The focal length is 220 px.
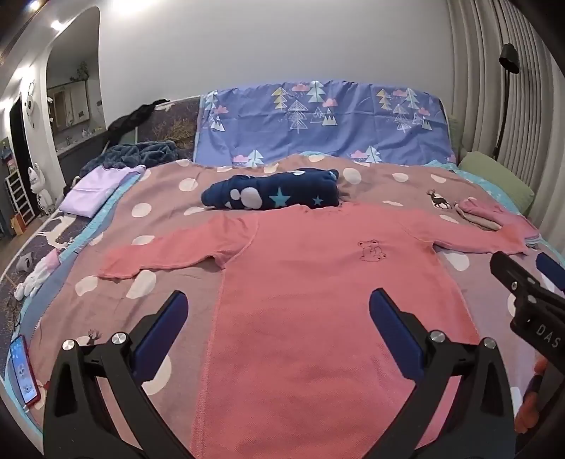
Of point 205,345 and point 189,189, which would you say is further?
point 189,189

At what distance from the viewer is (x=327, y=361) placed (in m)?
0.219

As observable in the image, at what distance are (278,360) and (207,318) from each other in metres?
0.117

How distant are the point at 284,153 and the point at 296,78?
0.511 m

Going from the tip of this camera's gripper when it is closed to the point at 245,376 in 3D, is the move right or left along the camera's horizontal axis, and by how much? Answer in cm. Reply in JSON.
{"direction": "left", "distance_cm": 4.0}

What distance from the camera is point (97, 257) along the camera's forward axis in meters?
0.410

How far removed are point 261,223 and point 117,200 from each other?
0.551 m

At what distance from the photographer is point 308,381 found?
0.654 ft

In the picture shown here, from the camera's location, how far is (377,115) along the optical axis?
0.993 meters

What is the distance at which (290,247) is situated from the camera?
0.393 metres

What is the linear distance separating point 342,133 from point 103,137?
1.615 metres

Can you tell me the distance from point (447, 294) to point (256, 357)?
11.74 inches

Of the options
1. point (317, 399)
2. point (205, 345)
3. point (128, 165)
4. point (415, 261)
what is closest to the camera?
point (317, 399)

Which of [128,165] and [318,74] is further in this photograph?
[318,74]

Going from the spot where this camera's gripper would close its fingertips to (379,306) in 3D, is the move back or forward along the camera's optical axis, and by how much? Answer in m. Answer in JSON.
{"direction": "back", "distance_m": 0.032}

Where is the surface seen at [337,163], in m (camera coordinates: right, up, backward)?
(0.211, 0.246, -0.762)

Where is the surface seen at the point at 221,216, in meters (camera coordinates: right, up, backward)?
(-0.127, 0.030, -0.464)

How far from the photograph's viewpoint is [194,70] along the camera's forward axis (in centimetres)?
104.3

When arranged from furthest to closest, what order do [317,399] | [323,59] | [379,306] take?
1. [323,59]
2. [317,399]
3. [379,306]

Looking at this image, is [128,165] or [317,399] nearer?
[317,399]

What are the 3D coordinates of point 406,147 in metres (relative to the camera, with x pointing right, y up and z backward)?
(0.687, 0.447, -0.979)

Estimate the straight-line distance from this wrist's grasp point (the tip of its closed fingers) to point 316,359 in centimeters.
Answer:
15.7

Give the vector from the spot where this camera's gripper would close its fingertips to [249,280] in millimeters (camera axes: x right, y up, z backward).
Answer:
(-48, -44, -203)

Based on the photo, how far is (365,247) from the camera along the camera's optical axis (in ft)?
1.233

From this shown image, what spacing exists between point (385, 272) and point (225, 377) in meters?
0.284

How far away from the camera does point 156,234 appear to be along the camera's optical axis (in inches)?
19.50

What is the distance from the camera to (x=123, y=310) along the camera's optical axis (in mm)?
284
